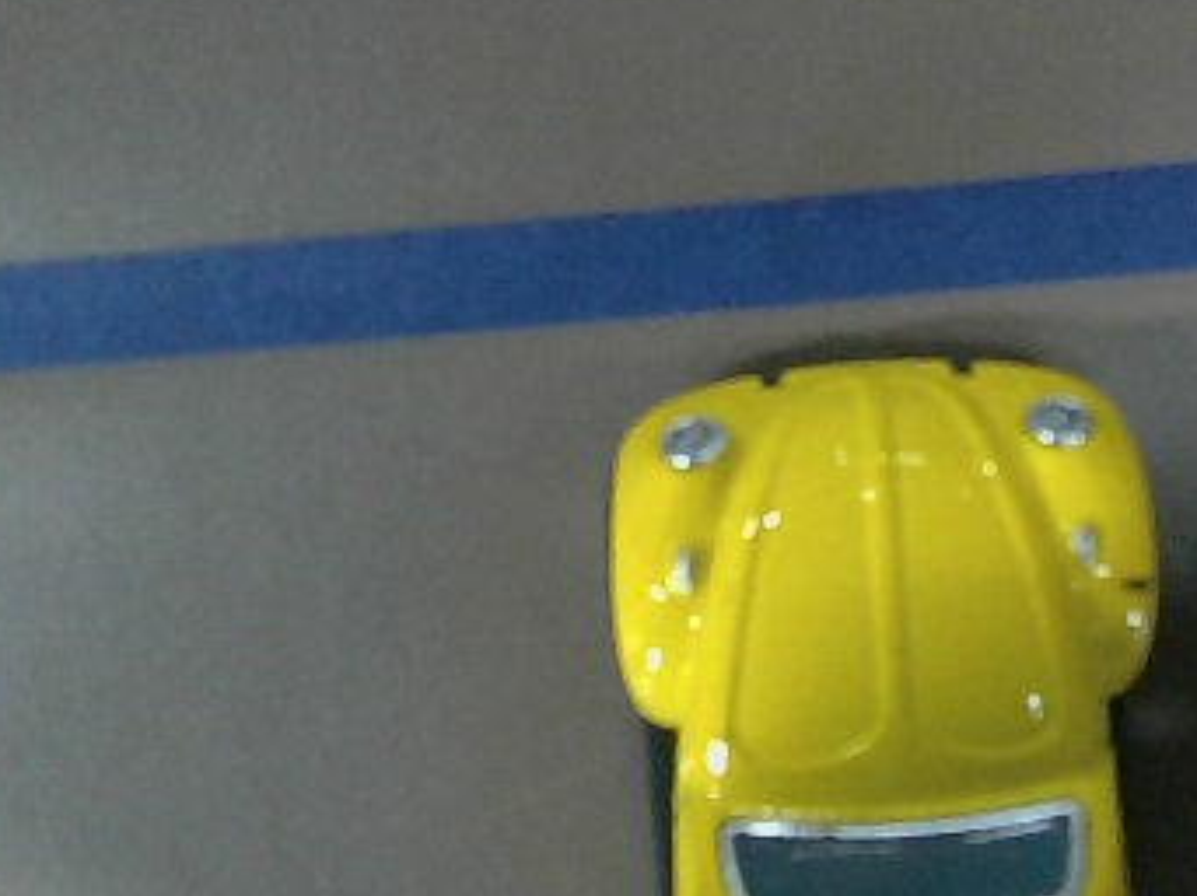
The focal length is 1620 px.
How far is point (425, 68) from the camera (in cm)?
15.1
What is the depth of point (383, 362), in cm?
15.7
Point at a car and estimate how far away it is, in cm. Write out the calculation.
Location: (883, 715)
Endpoints: (670, 852), (1125, 852)
Size in pixels = 1125 - 670 = 455 px
Actual size ≈ 3.8 cm
Depth = focal length * actual size / size in pixels = 1620 * 3.8 / 455 = 13.5 cm
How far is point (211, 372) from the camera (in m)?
0.157
